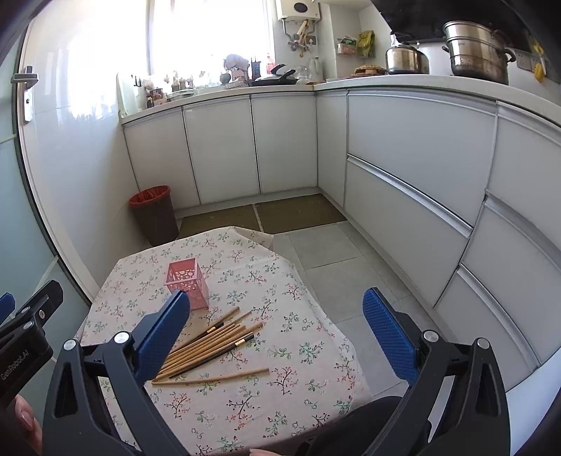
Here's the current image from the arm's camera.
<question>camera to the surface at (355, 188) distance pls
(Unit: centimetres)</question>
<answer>98.7 cm</answer>
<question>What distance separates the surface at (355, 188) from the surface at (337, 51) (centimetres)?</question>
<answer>112.2 cm</answer>
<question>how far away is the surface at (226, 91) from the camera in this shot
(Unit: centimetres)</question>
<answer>100.5 cm</answer>
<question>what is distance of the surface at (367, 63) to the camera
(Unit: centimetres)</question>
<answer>117.2 cm</answer>
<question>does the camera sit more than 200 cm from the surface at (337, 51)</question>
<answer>no</answer>
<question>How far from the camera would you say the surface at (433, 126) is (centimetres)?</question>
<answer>43.4 cm</answer>
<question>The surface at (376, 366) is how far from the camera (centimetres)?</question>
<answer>52.2 cm</answer>
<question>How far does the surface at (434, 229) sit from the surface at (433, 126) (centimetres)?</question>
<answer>30.7 cm</answer>
